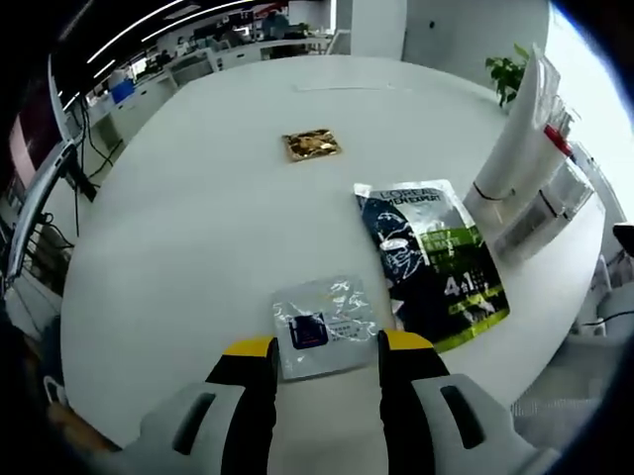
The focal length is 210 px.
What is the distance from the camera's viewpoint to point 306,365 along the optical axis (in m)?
0.11

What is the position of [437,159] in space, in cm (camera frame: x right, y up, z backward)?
(15.2, 10.0, -23.0)

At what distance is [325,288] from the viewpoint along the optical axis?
0.14 metres

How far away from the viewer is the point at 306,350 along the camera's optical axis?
0.12 m

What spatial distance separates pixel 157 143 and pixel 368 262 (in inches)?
16.98

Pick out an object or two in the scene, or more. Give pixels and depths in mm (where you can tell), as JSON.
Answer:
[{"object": "small gold sachet", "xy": [311, 145], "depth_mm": 236}, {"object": "dark-and-green sachet", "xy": [436, 264], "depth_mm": 147}, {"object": "clear sachet", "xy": [322, 322]}, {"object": "table", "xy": [198, 198], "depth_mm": 196}]

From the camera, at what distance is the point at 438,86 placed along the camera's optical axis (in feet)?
1.59

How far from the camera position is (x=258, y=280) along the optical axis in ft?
0.49

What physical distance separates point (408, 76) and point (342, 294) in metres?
0.74

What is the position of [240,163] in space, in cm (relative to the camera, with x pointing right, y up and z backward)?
(-9.5, 8.6, -22.3)

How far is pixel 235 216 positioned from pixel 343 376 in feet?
0.52

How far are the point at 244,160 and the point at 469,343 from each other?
0.952ft

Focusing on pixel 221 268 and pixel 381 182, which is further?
pixel 381 182

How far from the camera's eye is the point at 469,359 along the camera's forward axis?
0.354 feet

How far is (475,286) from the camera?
136 mm

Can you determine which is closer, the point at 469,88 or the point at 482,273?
the point at 482,273

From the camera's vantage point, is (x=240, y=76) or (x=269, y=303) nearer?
(x=269, y=303)

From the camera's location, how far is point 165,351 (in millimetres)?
112
